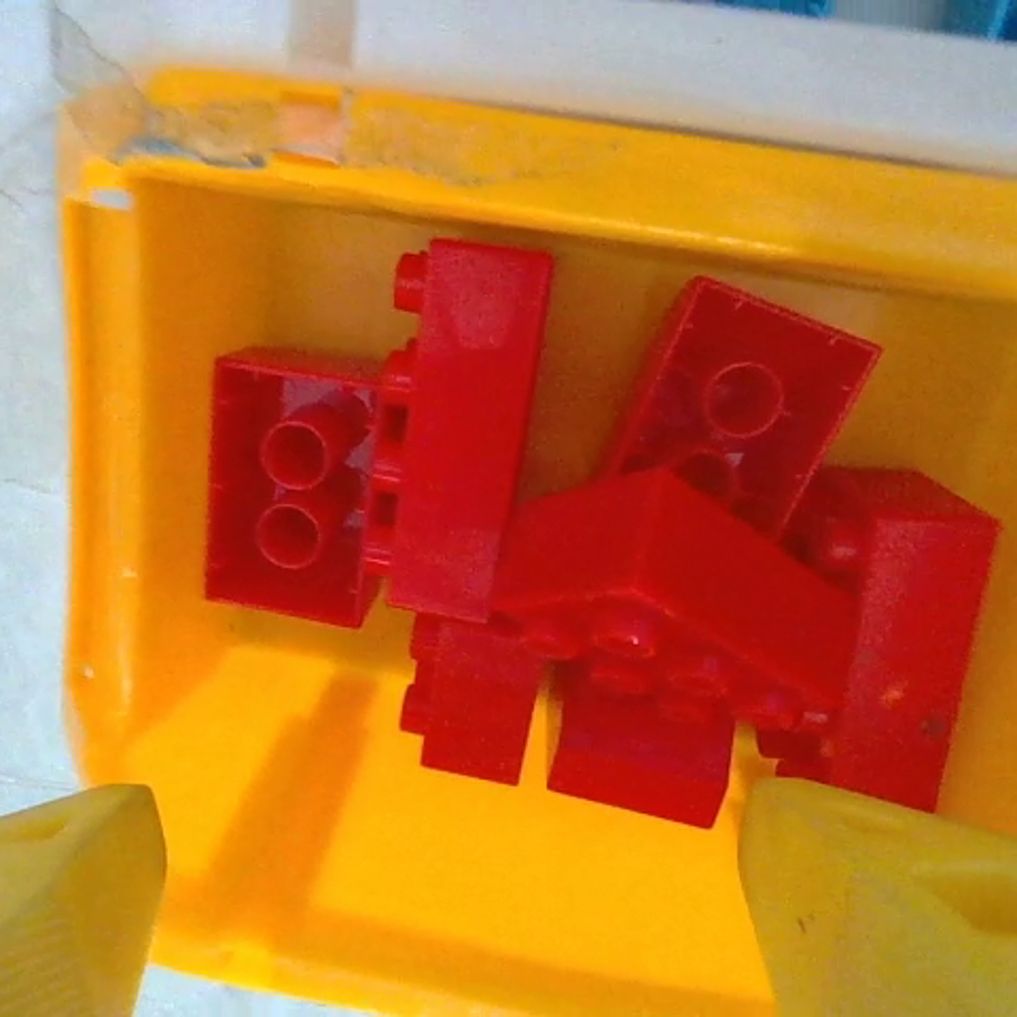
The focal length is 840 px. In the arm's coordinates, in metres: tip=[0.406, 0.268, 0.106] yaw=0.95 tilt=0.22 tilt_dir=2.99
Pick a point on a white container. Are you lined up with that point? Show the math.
White container: at (723, 87)
Going straight down, the gripper lands at: (478, 630)
Gap right in the picture ≈ 0.026 m
Gap up in the picture ≈ 0.075 m
Picture right, in the arm's axes = (cos(yaw), sin(yaw)) = (cos(0.95), sin(0.95)) = (0.582, 0.813)
Picture up, in the arm's axes = (-sin(yaw), cos(yaw)) = (-0.813, 0.582)
Move = gap right · picture right + gap up · picture up = 0.026 · (0.582, 0.813) + 0.075 · (-0.813, 0.582) = (-0.046, 0.065) m
Goal = tip + move = (0.406, 0.268) + (-0.046, 0.065) = (0.360, 0.333) m
Distance to move = √((-0.046)² + 0.065²) = 0.080 m
Lined up (within 0.02 m)? 0.080 ≥ 0.02, so no
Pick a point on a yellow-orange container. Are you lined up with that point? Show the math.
Yellow-orange container: at (106, 424)
Going straight down, the gripper lands at: (478, 630)
Gap right in the picture ≈ -0.061 m
Gap up in the picture ≈ 0.037 m
Picture right, in the arm's axes = (cos(yaw), sin(yaw)) = (cos(0.95), sin(0.95)) = (0.582, 0.813)
Picture up, in the arm's axes = (-sin(yaw), cos(yaw)) = (-0.813, 0.582)
Move = gap right · picture right + gap up · picture up = -0.061 · (0.582, 0.813) + 0.037 · (-0.813, 0.582) = (-0.066, -0.028) m
Goal = tip + move = (0.406, 0.268) + (-0.066, -0.028) = (0.340, 0.240) m
Distance to move = √((-0.066)² + (-0.028)²) = 0.072 m
Lined up (within 0.02 m)? 0.072 ≥ 0.02, so no
